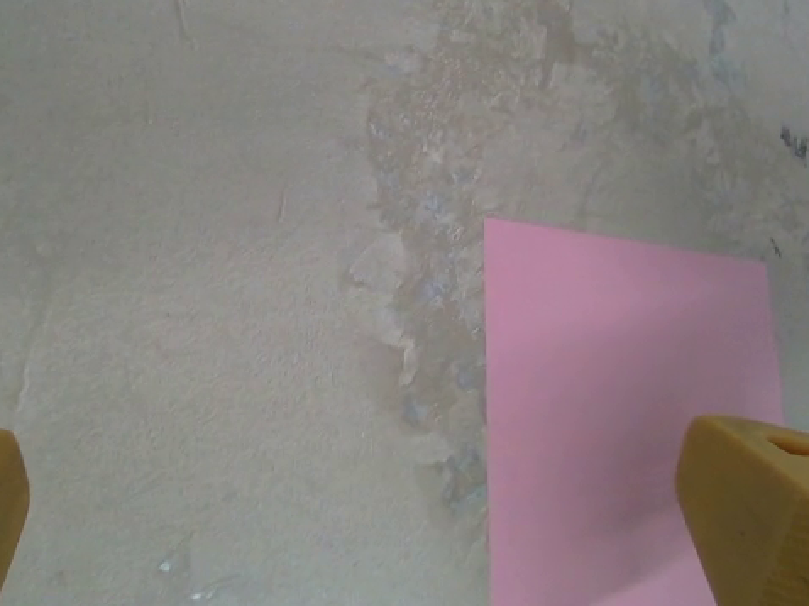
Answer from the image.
From the hand's current position, the sheet at (623, 391) is to the right.
Along the gripper's pointing direction, the sheet at (623, 391) lies ahead of the fingertips by 14 centimetres.
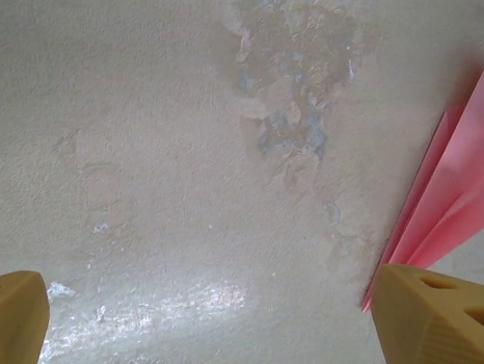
From the hand's current position, the paper plane at (482, 176) is to the right.
Along the gripper's pointing direction, the paper plane at (482, 176) lies ahead of the fingertips by 15 centimetres.
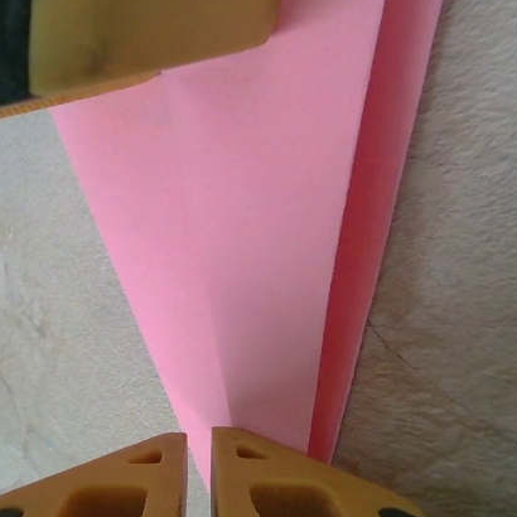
From the hand's current position, the paper at (264, 226) is to the right.
Along the gripper's pointing direction, the paper at (264, 226) lies ahead of the fingertips by 1 centimetre.
